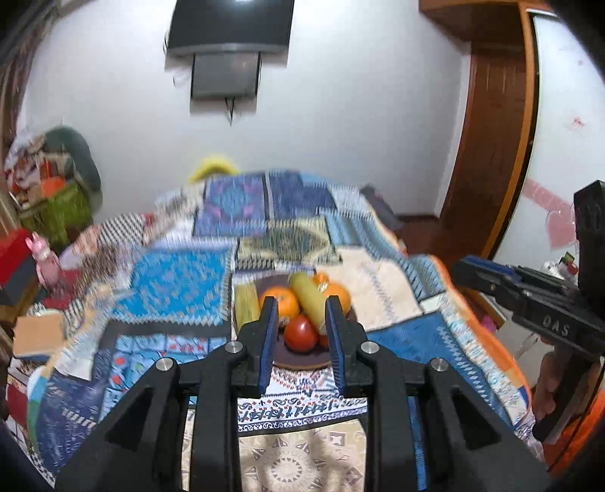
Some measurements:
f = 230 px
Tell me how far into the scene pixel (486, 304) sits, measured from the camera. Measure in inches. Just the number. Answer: 41.1
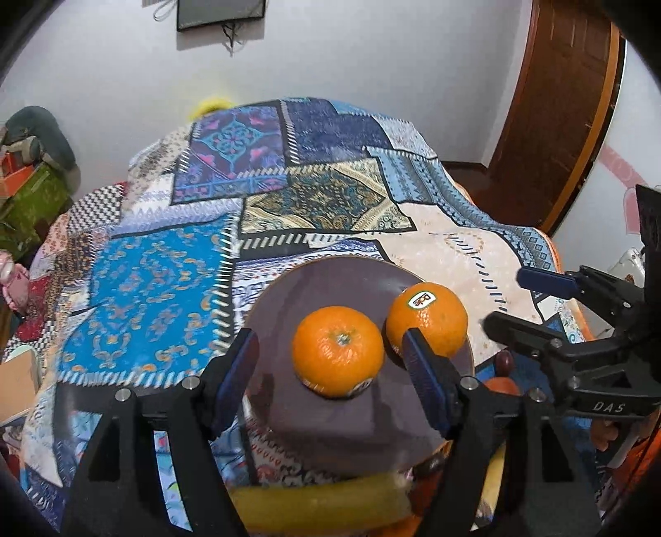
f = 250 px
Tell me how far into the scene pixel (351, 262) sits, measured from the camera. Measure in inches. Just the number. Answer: 9.9
